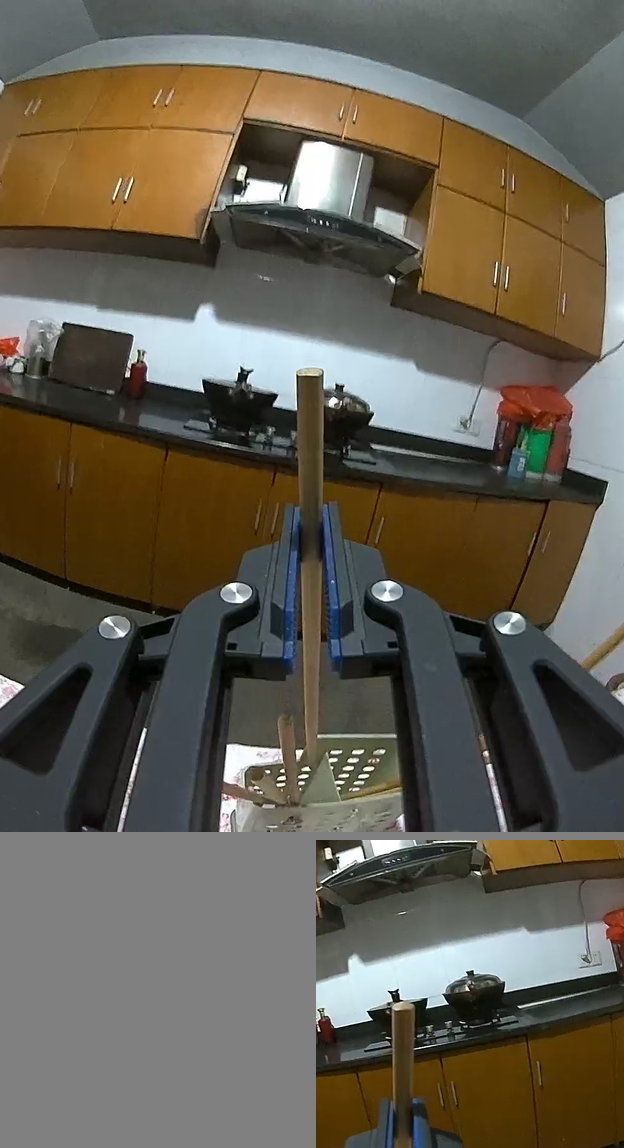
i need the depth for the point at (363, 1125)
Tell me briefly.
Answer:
136 centimetres from the camera.
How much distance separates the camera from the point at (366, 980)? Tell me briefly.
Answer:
Approximately 192 centimetres.
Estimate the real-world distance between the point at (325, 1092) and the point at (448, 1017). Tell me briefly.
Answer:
Somewhere around 85 centimetres.
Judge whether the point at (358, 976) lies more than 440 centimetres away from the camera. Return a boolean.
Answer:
False
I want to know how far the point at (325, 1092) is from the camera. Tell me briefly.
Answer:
Roughly 134 centimetres from the viewpoint.
